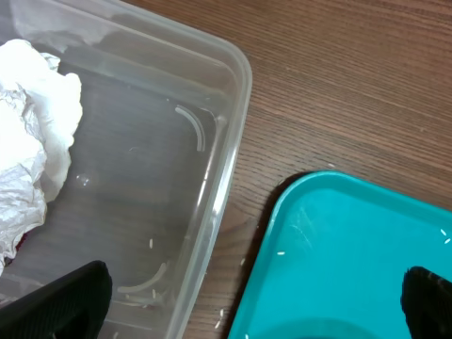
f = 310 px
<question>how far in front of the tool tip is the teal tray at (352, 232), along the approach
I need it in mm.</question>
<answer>141 mm</answer>
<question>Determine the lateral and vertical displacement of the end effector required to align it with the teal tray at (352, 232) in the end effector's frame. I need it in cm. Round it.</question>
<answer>8 cm right, 9 cm down</answer>
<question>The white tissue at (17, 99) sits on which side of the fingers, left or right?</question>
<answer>left</answer>
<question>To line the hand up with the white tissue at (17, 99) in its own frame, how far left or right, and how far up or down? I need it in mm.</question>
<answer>147 mm left, 30 mm up</answer>
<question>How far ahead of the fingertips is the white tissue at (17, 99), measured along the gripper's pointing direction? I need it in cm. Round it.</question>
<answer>11 cm</answer>
